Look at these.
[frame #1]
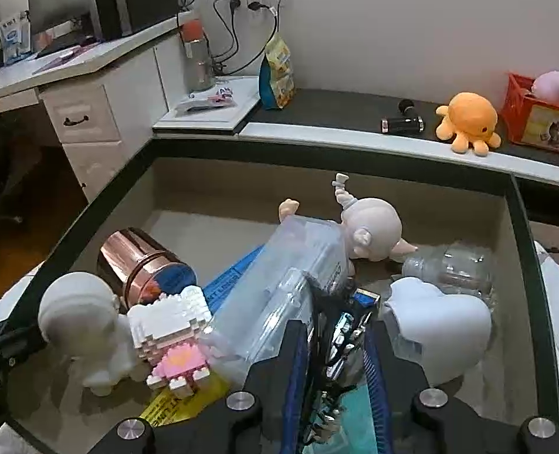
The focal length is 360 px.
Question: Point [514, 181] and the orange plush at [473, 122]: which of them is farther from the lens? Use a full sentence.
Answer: In this photo, of point [514, 181] and the orange plush at [473, 122], the more distant one is the orange plush at [473, 122].

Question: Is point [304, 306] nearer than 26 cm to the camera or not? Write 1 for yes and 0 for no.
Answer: 1

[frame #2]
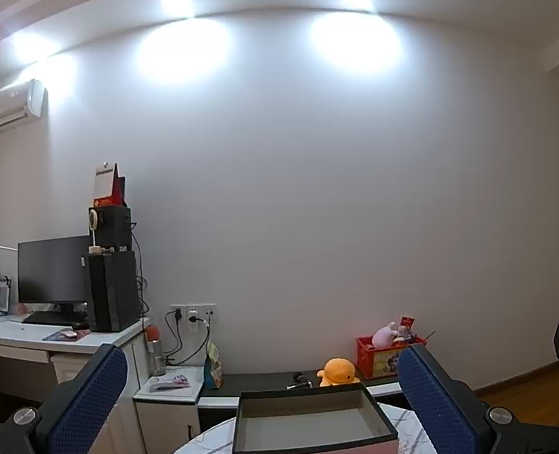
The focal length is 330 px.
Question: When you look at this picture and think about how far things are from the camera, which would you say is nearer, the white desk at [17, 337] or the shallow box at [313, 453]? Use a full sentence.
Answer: When the white desk at [17, 337] and the shallow box at [313, 453] are compared by distance to the camera, the closer is the shallow box.

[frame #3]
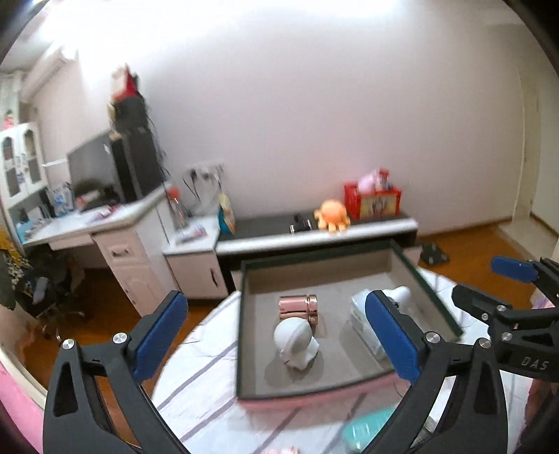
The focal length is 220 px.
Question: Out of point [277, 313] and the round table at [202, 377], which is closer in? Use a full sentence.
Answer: Comparing point [277, 313] and the round table at [202, 377], the smaller distance from the camera belongs to the round table at [202, 377].

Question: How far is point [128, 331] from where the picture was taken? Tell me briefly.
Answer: The distance between the lens and point [128, 331] is 106.0 cm.

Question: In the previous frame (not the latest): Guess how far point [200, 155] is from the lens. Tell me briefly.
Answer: Measured from the camera, point [200, 155] is 169.7 cm away.

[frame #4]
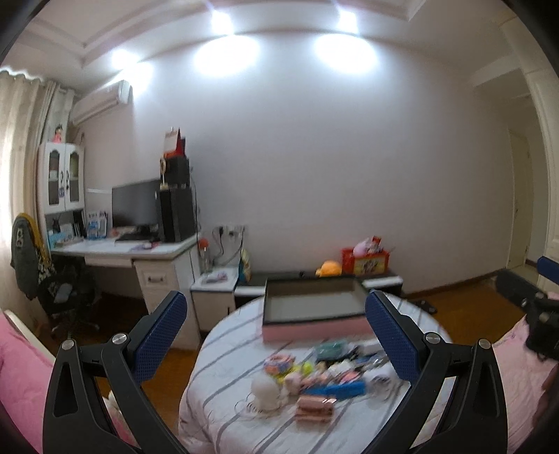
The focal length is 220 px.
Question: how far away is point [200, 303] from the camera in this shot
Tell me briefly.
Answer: In camera coordinates, point [200, 303] has a depth of 133.2 cm.

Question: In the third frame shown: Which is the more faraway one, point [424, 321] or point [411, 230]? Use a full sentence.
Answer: Of point [424, 321] and point [411, 230], the one farther from the camera is point [411, 230].

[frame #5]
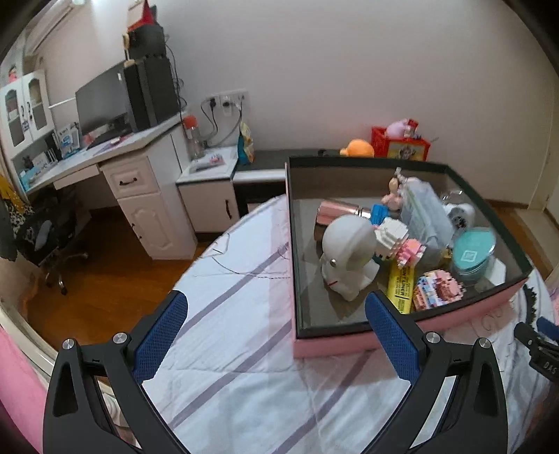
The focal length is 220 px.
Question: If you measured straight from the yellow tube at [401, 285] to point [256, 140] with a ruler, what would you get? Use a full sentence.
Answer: The 3D distance between the yellow tube at [401, 285] and point [256, 140] comes to 122.7 cm.

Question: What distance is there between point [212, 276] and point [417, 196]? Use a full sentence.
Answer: The vector from point [212, 276] to point [417, 196] has a length of 23.1 cm.

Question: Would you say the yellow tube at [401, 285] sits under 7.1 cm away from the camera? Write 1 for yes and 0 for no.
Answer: 0

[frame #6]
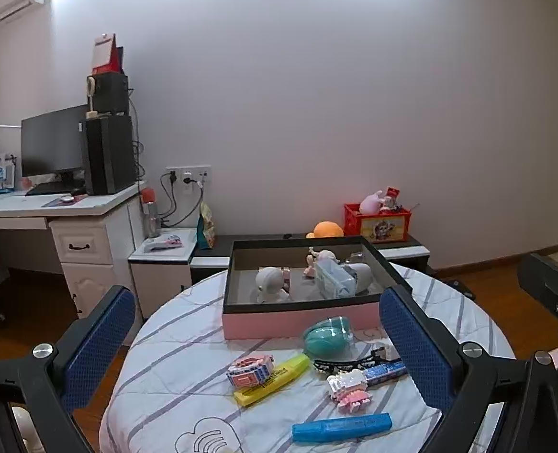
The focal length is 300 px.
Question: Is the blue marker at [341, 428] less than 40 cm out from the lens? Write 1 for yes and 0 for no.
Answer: 1

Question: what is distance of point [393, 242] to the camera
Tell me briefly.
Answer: The distance from the camera to point [393, 242] is 148.2 cm.

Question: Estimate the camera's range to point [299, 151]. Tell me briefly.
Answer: Along the camera's viewing axis, point [299, 151] is 153.0 cm out.

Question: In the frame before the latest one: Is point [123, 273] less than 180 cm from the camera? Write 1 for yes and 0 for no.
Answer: 1

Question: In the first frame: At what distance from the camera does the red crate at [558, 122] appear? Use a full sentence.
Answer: From the lens, the red crate at [558, 122] is about 78.7 cm away.

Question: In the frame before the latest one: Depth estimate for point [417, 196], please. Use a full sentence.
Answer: Seen from the camera, point [417, 196] lies at a depth of 19.0 cm.

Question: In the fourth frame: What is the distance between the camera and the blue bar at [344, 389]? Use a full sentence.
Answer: The blue bar at [344, 389] lies at roughly 26.0 cm from the camera.

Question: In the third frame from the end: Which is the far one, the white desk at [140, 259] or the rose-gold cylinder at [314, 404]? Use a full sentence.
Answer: Of the white desk at [140, 259] and the rose-gold cylinder at [314, 404], the camera is farther from the white desk.

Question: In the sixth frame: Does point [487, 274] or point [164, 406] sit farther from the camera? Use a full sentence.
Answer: Given point [487, 274] and point [164, 406], the farther one from the lens is point [487, 274].

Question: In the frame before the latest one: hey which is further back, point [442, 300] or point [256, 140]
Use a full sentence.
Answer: Given point [442, 300] and point [256, 140], the farther one from the lens is point [256, 140].

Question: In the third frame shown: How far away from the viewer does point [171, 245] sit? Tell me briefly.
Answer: Along the camera's viewing axis, point [171, 245] is 111.1 cm out.

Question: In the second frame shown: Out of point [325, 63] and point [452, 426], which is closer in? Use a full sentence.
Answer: Comparing how far point [325, 63] and point [452, 426] are from the camera, the nearer is point [452, 426].

